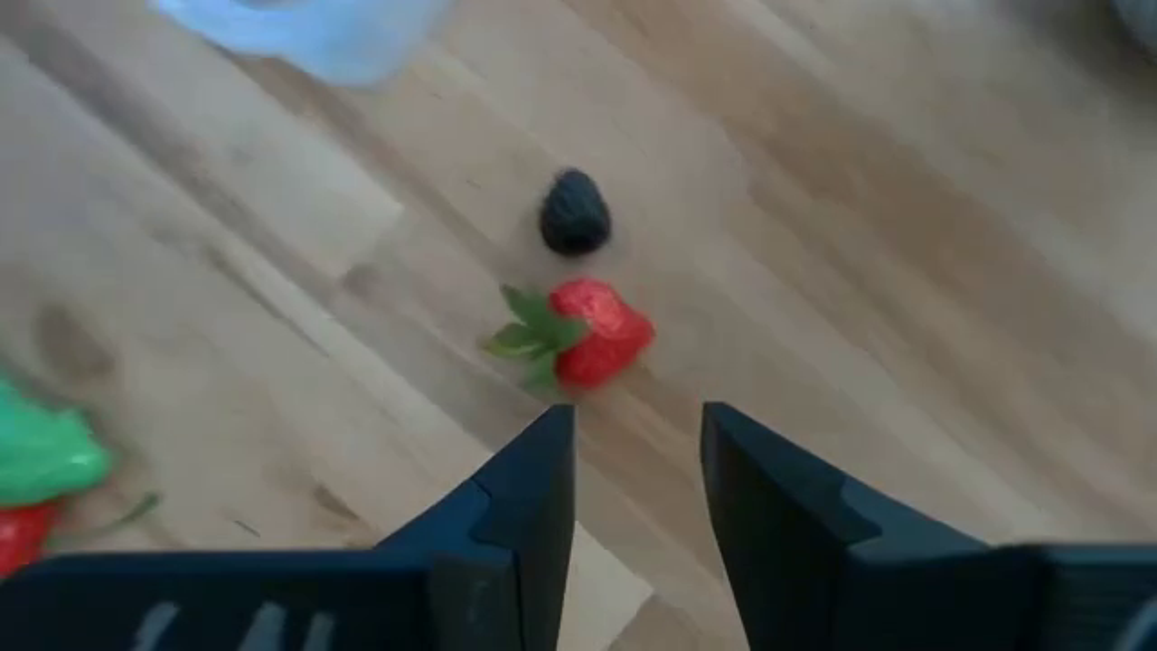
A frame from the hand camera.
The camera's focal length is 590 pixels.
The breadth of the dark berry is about 2.1 centimeters.
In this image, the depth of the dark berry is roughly 17.8 centimeters.
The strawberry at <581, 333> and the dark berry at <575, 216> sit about 3.6 centimeters from each other.
